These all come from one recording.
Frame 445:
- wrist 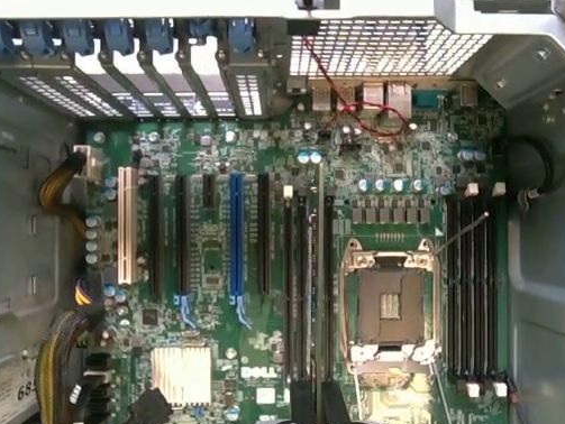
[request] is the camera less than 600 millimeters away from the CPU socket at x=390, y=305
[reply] yep
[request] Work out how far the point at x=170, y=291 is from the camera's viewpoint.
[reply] 336 millimeters
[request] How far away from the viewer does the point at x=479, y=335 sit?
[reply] 333 millimeters
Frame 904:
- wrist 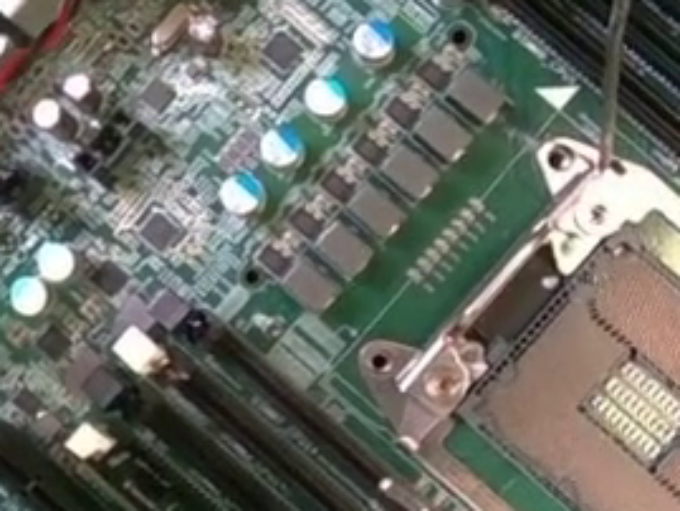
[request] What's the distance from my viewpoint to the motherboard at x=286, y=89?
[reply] 215 millimeters
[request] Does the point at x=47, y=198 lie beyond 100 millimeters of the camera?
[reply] yep
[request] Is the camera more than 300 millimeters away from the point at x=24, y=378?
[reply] nope
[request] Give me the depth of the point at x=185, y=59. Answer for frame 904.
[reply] 215 millimeters
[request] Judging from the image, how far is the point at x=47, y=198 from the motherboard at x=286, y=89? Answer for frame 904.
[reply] 57 millimeters
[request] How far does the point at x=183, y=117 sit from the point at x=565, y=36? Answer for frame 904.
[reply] 81 millimeters
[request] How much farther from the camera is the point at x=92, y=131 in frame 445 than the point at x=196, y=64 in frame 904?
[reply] 125 millimeters
